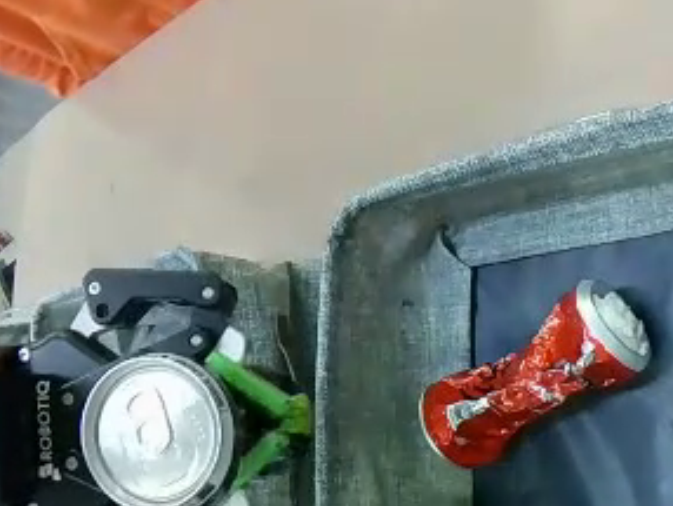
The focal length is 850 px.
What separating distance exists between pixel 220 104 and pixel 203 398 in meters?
0.530

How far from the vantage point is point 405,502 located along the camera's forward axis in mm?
481

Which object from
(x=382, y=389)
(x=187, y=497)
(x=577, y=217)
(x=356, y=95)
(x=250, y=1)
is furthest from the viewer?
(x=250, y=1)

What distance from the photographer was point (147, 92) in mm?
917

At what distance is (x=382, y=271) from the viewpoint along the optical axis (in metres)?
0.505

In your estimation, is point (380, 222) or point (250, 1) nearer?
point (380, 222)

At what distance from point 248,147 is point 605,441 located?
0.431m

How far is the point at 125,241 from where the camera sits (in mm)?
887

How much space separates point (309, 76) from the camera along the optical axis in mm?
680

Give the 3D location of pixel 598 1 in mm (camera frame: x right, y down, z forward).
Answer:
(151, -152, 471)

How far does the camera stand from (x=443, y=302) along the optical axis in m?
0.501

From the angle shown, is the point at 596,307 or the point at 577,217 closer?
the point at 596,307

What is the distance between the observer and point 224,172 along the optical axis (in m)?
0.754

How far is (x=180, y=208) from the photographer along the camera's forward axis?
80.7 centimetres

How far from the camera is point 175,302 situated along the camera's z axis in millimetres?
333

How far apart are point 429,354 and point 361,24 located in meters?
0.277

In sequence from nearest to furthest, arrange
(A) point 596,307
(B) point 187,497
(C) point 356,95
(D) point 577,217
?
(B) point 187,497
(A) point 596,307
(D) point 577,217
(C) point 356,95

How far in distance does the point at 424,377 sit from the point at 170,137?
45.8cm

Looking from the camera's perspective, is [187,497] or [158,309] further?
[158,309]

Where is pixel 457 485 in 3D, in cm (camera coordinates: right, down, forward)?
(6.9, 13.4, 47.3)

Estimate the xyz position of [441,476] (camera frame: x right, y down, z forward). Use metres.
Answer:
(0.061, 0.131, 0.481)

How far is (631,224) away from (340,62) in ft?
1.015

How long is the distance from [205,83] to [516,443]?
1.670 feet
